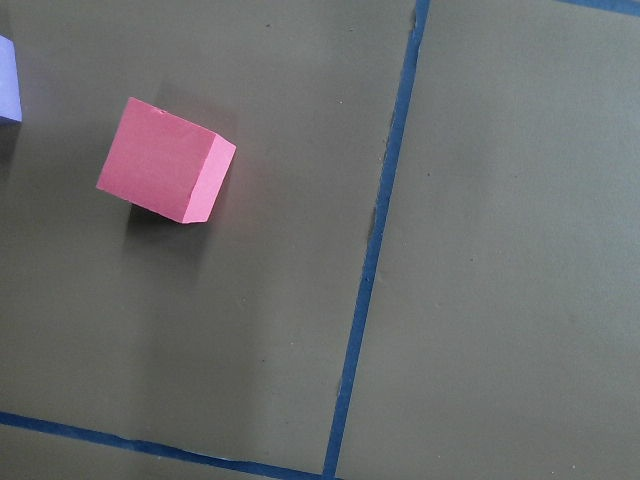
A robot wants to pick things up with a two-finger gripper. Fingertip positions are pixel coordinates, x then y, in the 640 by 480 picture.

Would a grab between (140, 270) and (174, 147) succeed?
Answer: No

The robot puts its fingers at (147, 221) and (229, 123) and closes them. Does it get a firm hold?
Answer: Yes

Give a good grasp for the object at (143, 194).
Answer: [[150, 217], [191, 109]]

